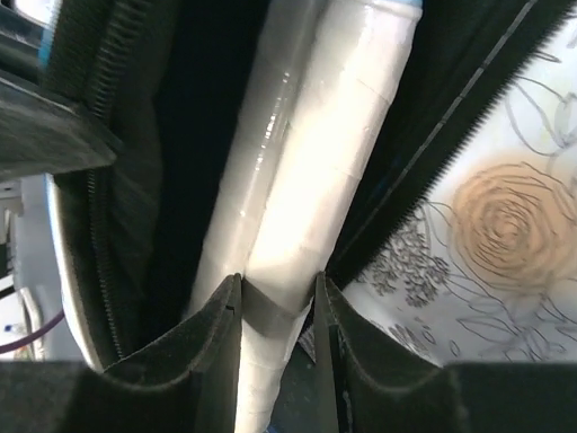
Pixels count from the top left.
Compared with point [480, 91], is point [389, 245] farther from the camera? Yes
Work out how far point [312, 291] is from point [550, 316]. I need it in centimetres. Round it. 7 cm
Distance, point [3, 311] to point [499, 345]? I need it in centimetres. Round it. 260 cm
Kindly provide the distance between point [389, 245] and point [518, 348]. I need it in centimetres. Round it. 5 cm
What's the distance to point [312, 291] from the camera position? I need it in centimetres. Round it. 14 cm
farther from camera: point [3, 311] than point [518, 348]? Yes
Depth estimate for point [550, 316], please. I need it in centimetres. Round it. 13 cm
